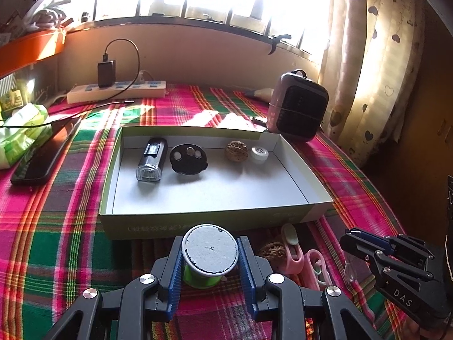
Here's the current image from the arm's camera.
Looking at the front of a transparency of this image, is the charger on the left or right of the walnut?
left
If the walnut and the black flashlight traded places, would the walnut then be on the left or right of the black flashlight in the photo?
left
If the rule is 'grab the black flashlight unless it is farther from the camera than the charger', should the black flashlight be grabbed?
yes
